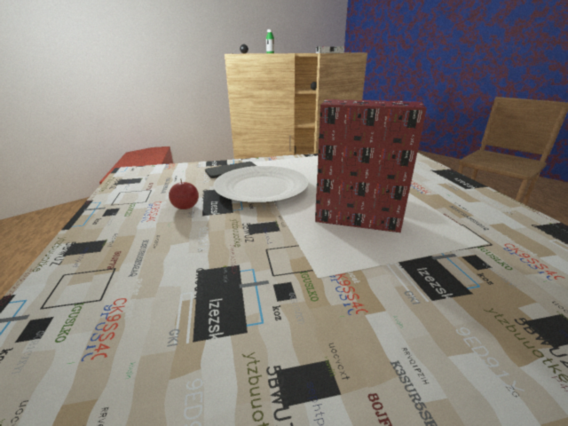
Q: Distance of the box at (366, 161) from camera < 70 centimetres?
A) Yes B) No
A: A
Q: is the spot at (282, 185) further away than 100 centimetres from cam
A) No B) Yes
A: A
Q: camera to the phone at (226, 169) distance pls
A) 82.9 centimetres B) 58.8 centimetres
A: A
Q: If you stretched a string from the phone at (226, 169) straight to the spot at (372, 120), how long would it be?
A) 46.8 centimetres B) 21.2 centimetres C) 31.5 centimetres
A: A
